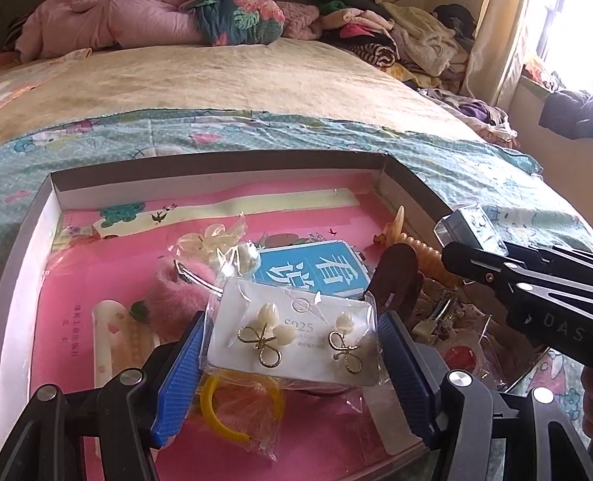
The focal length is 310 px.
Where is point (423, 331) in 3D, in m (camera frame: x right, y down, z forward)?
(0.066, 0.048, 0.147)

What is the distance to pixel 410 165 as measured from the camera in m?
0.353

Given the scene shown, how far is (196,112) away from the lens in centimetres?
35.2

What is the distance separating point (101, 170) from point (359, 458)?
243mm

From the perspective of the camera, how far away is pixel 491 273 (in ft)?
0.448

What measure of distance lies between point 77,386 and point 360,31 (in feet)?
5.462

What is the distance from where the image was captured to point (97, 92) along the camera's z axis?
40.0 cm

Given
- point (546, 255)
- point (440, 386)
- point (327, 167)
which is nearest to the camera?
point (440, 386)

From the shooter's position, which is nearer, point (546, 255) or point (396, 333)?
point (396, 333)

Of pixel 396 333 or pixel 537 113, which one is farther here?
pixel 537 113

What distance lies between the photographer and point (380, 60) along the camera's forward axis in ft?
4.294

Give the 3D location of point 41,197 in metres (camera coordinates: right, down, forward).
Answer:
(-0.176, -0.030, 0.158)

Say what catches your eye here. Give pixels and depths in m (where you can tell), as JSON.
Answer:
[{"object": "tray", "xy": [14, 284]}, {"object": "yellow ring", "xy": [239, 404]}, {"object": "fluffy pink hair clip", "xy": [174, 299], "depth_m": 0.110}, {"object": "white earring card", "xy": [294, 339], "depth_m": 0.106}]

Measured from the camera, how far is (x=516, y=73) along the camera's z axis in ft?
4.149

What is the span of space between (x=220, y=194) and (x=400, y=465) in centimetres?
21.4

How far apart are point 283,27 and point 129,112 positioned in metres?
1.263

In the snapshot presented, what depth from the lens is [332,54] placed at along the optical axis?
1.011 metres

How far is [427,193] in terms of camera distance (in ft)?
0.804
